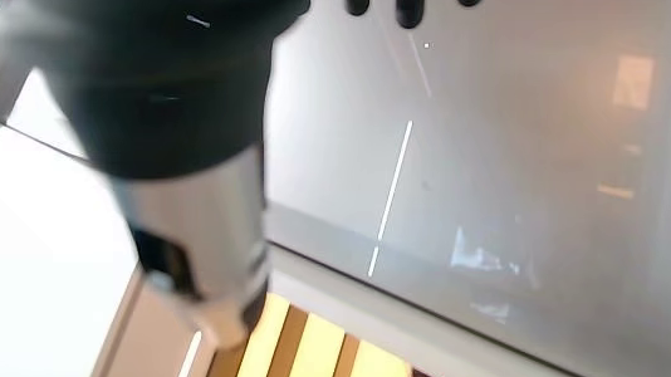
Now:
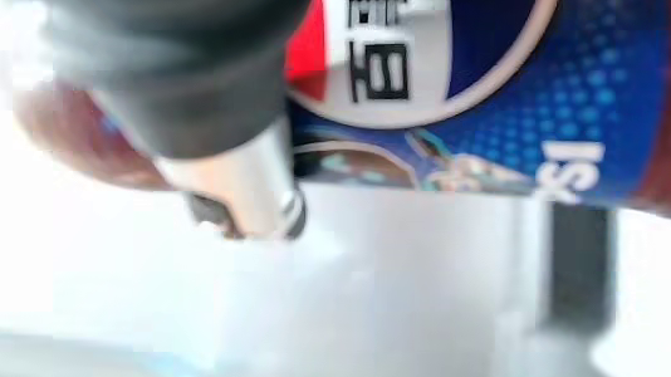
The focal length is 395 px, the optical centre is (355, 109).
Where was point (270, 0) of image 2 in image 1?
on the gripper
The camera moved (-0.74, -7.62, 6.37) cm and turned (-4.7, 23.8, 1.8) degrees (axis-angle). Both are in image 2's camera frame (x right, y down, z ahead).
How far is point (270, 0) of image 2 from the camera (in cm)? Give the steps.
Same point in image 1: it moves with the camera, so can't triangulate
Depth ≈ 5.8 cm
